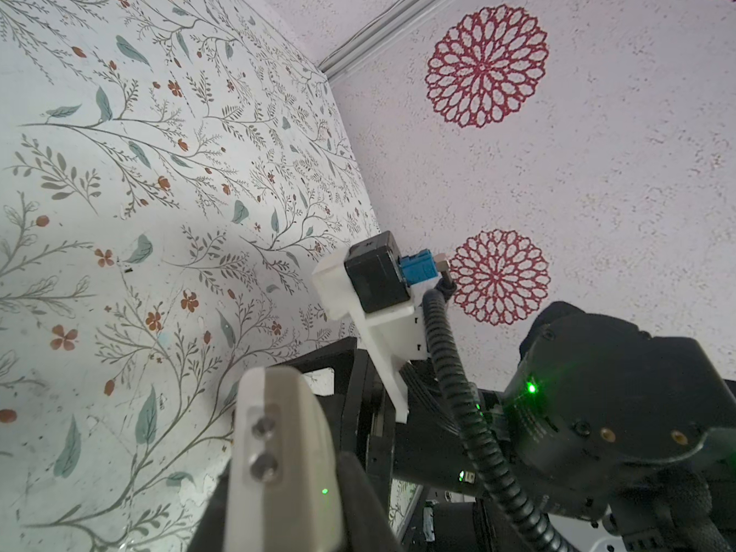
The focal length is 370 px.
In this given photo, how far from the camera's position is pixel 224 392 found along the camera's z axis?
26.5cm

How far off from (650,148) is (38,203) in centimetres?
81.3

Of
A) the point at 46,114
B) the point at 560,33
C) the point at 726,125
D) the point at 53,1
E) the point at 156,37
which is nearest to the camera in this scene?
the point at 46,114

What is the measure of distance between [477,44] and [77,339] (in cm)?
81.3

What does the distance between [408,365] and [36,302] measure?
206 millimetres

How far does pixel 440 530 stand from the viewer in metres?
0.481

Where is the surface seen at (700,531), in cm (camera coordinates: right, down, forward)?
(14.2, 10.4, 19.9)

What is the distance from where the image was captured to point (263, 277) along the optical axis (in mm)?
356

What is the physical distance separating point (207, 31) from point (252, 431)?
0.483 meters

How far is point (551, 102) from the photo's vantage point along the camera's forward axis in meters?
0.719

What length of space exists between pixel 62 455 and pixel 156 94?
274 millimetres

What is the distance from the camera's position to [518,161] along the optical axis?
0.742 m

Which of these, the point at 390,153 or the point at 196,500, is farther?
the point at 390,153

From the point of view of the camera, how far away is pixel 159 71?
0.306 m

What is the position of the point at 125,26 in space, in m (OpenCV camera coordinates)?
(-0.212, -0.206, 0.283)

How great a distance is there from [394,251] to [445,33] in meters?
0.739

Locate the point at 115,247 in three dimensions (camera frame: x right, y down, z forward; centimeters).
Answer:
(-16.6, -1.8, 21.6)

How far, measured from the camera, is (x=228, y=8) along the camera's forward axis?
473 millimetres

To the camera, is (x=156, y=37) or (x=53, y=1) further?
(x=156, y=37)

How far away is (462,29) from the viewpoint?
2.485ft

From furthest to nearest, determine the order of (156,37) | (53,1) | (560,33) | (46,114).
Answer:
(560,33) > (156,37) > (53,1) > (46,114)

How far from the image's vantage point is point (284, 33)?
2.119 feet

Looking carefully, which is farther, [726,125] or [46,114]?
[726,125]
